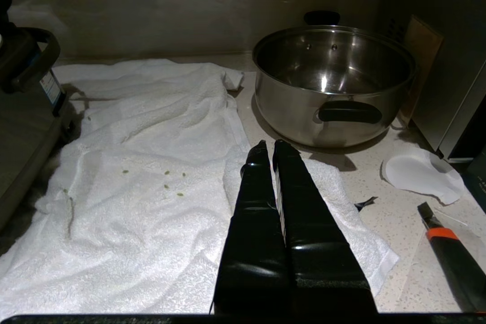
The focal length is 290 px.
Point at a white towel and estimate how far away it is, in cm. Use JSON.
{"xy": [143, 180], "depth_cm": 39.8}
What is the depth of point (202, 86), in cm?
52.9
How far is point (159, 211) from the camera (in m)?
0.363
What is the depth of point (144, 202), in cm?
37.2
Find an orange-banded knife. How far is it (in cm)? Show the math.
Position in the image: (453, 252)
Opposite edges: (444, 276), (471, 255)
Span in pixels = √((471 − 444)² + (276 − 255)²) = 34 px
True span ≈ 3.5 cm
Depth = focal length × true span ÷ span in pixels = 290 × 3.5 ÷ 34 = 29.9 cm
